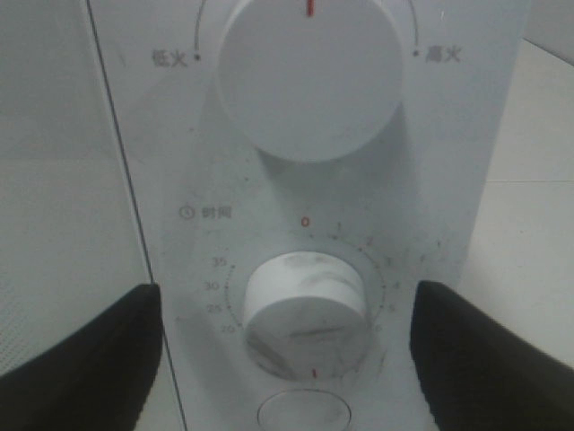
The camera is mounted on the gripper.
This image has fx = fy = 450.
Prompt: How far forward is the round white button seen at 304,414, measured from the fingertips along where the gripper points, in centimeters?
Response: 2.9 cm along the approach axis.

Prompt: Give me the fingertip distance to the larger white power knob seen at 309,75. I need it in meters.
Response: Around 0.065 m to the larger white power knob seen at 309,75.

